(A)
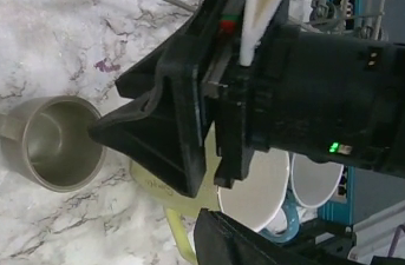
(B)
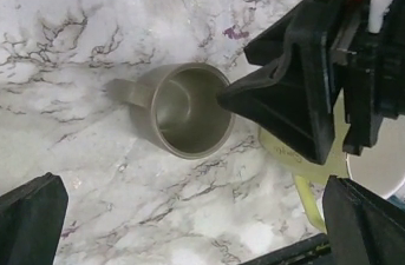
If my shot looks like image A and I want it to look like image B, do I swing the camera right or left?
left
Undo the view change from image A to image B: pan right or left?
right
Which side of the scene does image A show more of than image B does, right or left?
right
